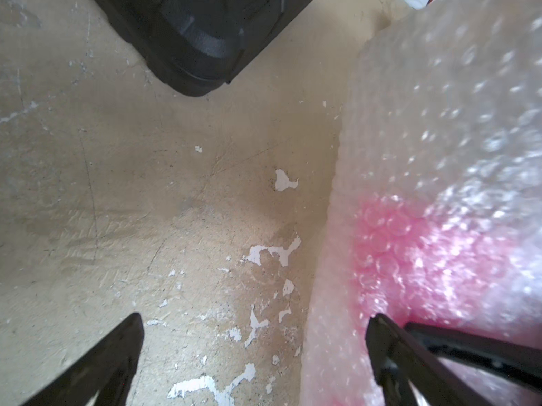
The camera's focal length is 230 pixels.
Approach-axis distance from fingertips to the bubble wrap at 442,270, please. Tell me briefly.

22 millimetres ahead.

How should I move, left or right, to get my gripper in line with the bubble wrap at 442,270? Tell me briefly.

Right.

